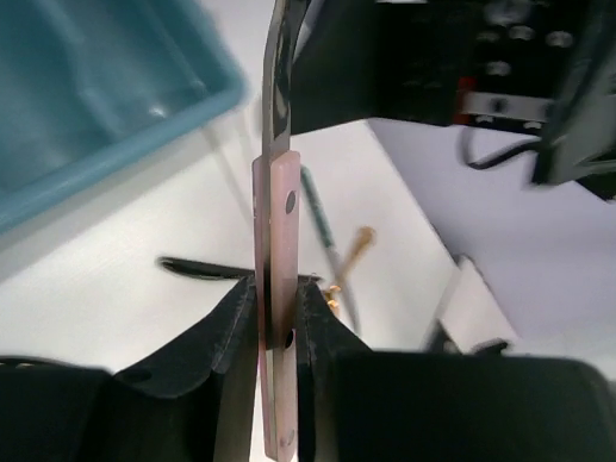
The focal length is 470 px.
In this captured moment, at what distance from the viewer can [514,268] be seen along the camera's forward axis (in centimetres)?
84.4

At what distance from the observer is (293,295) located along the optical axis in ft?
0.436

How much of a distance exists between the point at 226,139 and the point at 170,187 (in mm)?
108

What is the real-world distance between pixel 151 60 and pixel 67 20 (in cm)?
10.8

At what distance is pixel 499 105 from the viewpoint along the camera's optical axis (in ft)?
0.635

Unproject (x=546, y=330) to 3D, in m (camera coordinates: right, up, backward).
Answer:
(0.445, -0.186, -0.877)

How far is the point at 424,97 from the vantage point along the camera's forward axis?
0.662 ft

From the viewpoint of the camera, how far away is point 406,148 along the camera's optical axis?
0.817 m

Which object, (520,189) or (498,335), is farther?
(498,335)

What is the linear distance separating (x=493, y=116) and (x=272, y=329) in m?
0.132

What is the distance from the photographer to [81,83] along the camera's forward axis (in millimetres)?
383

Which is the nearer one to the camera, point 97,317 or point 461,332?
point 97,317

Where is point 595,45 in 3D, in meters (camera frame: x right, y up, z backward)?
(0.072, 0.046, -0.118)

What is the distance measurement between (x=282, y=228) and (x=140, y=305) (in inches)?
13.22

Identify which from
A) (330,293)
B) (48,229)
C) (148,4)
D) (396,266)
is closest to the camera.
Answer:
(48,229)

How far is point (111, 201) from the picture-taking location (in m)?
0.430

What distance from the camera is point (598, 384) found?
0.034 meters
